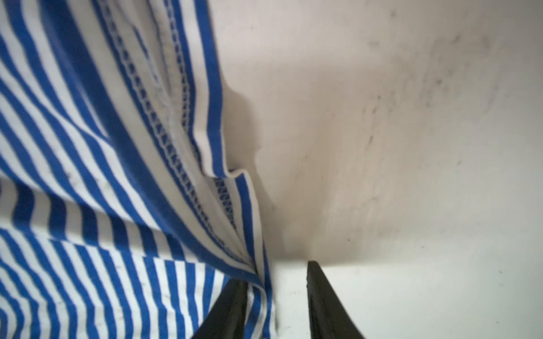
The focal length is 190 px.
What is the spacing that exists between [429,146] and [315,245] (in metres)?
0.07

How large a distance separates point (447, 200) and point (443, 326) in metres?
0.09

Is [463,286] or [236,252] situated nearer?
[236,252]

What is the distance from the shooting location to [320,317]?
2.74 inches

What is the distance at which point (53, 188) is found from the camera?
0.232ft

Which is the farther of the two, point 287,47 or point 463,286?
point 463,286

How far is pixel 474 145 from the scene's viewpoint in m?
0.08

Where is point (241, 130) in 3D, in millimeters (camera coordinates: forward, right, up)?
(75, -14, 13)

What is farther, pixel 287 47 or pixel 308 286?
pixel 308 286

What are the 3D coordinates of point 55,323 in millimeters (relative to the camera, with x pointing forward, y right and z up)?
(97, -114, -76)

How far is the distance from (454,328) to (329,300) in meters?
0.13

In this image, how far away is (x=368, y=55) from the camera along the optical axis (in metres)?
0.07

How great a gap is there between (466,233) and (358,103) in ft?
0.30

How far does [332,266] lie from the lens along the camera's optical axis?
0.335ft

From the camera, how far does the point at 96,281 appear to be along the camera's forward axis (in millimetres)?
91

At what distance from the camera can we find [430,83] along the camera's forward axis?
74mm

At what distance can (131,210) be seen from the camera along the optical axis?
0.261ft
